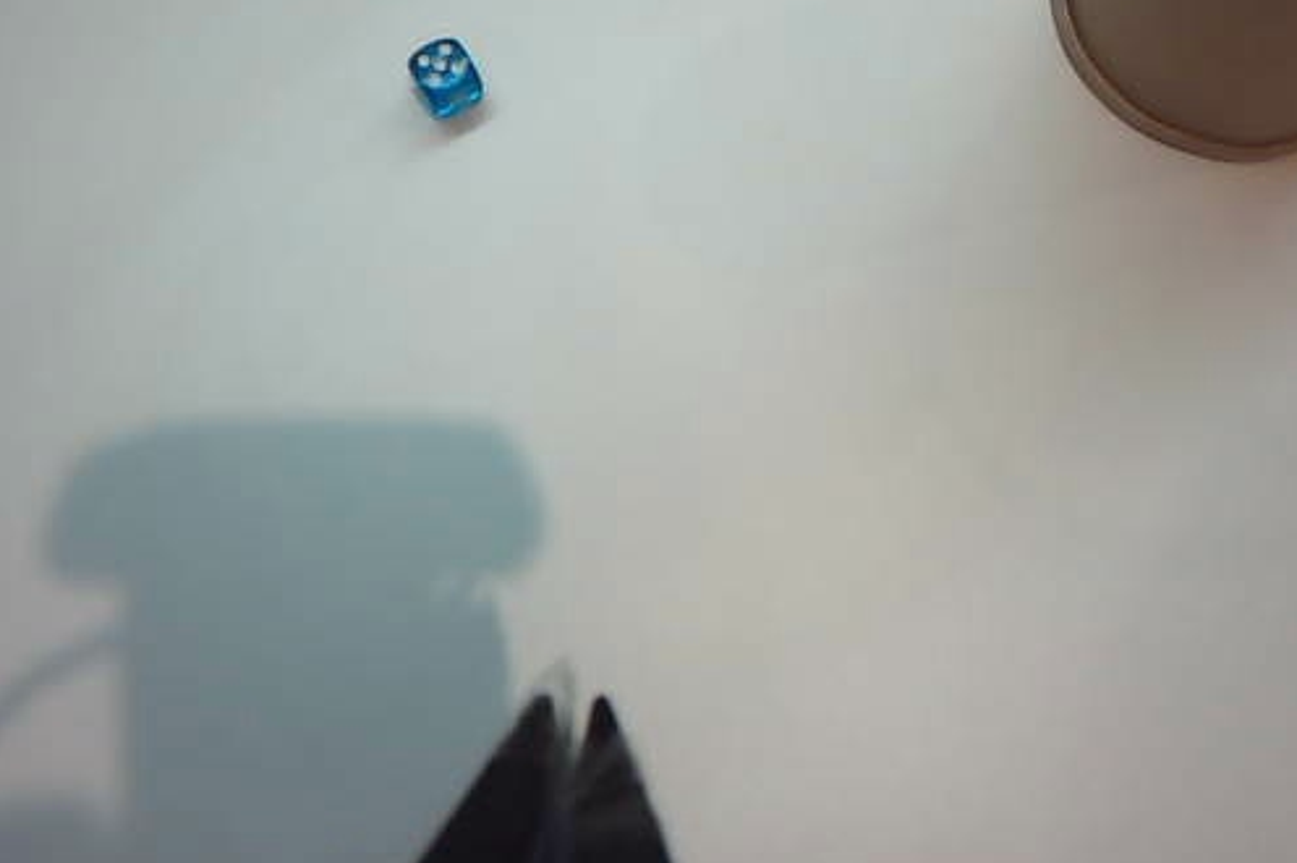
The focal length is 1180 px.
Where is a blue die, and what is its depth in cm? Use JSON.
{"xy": [445, 77], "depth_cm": 23.5}
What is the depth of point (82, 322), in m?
0.231
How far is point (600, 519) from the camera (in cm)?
22.4
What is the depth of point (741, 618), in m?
0.220
